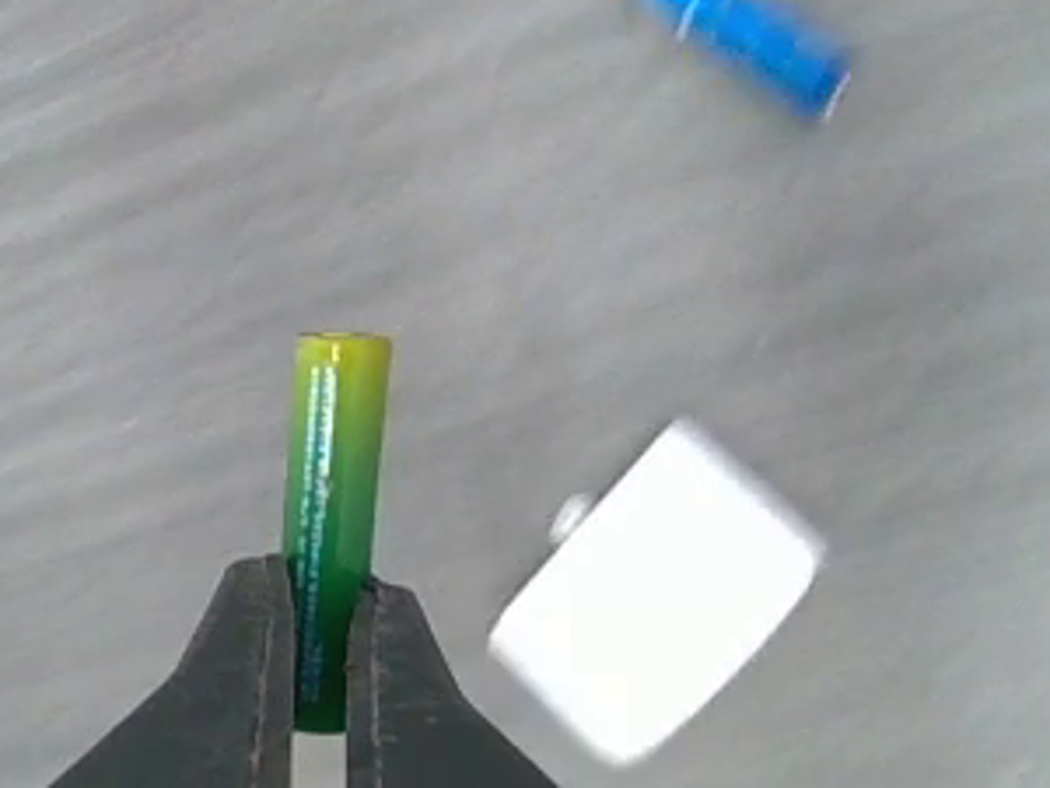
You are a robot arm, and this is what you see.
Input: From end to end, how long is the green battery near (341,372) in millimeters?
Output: 41 millimetres
